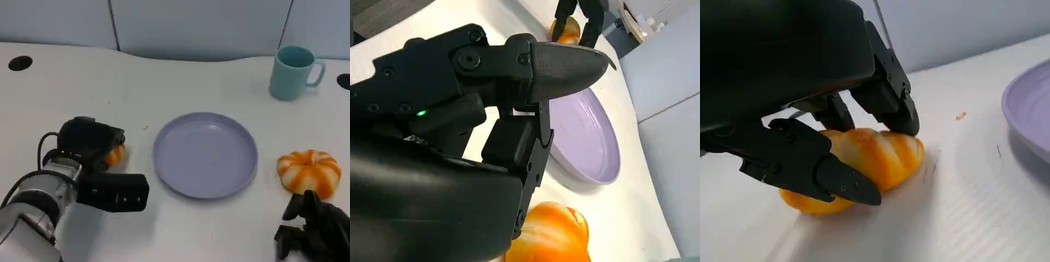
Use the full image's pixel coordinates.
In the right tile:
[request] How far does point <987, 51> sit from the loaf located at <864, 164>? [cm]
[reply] 37.2 cm
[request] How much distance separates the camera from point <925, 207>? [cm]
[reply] 13.0 cm
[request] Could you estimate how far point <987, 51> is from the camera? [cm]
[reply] 39.1 cm
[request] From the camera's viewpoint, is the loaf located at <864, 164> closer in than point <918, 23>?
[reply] yes
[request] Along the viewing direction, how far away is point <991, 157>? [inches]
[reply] 5.8 in
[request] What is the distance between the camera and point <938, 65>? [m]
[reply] 0.425 m
